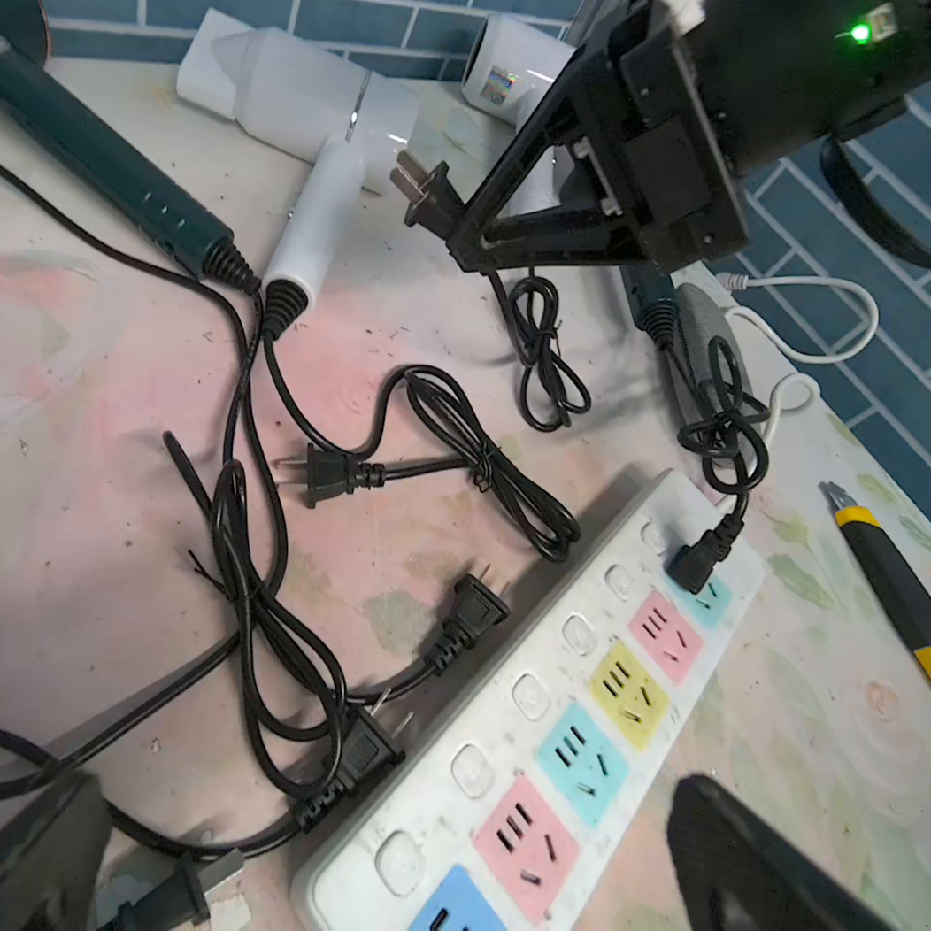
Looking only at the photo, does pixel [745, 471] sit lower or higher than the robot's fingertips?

higher

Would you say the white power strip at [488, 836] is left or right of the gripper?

right

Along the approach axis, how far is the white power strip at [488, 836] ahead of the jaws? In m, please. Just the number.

0.070

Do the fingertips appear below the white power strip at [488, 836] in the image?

no

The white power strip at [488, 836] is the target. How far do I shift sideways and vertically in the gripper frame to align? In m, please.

0.036 right, 0.131 down

